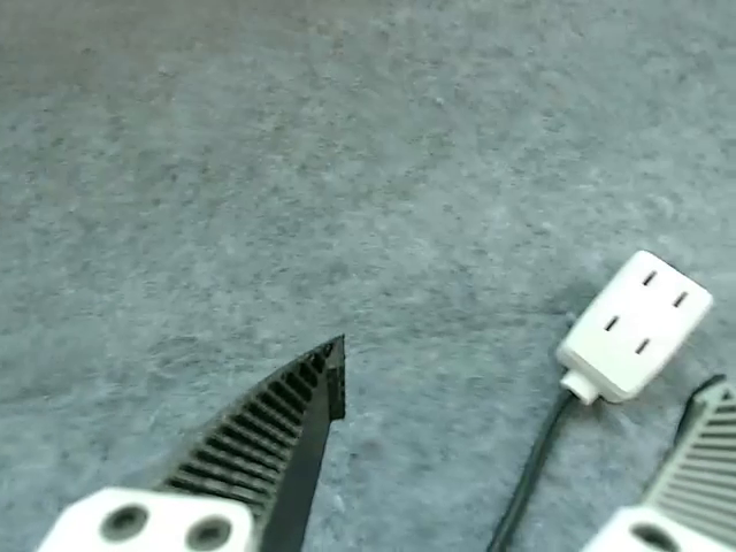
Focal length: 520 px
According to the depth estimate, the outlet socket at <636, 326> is 7.1 inches from the camera.
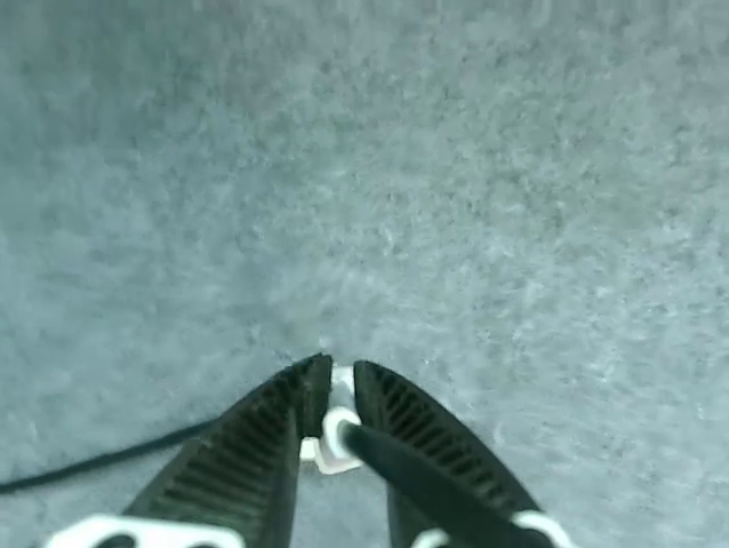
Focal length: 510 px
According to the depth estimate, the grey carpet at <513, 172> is 7.4 inches from the camera.
